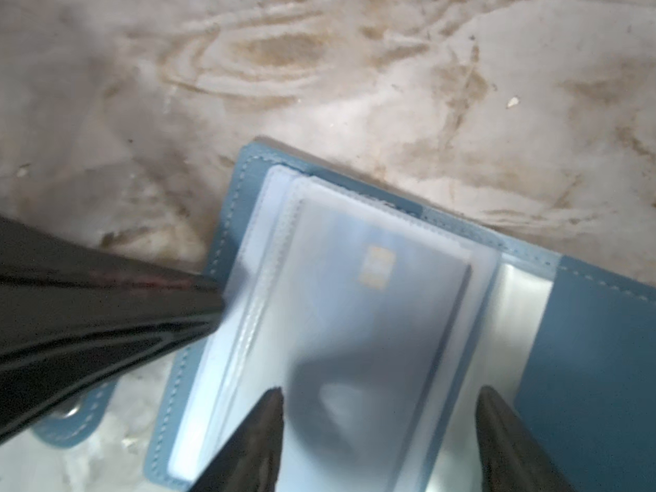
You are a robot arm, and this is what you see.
Need to align with the chip-bearing credit card seen at (375,309): what's my horizontal and vertical correction (centimeters)? Digits only. Use signs: + is left and down.
+0.2, -1.6

How far ahead along the tool axis is the chip-bearing credit card seen at (375,309) from the TCP (centimeters)? Digits only.
1.9

